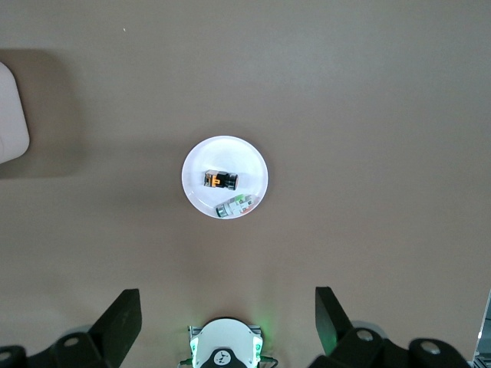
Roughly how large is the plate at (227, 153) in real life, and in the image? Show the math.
Actual span ≈ 18.4 cm
Opposite edges: (182, 177), (268, 177)
Span in the image = 268 − 182 = 86 px
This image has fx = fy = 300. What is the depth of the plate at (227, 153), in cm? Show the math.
Depth = focal length × actual span / span in the image = 300 × 18.4 / 86 = 64.2 cm
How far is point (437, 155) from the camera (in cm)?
64.1
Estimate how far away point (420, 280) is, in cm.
73.3
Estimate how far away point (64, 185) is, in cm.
65.3
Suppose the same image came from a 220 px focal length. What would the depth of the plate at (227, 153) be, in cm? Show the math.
Depth = focal length × actual span / span in the image = 220 × 18.4 / 86 = 47.1 cm
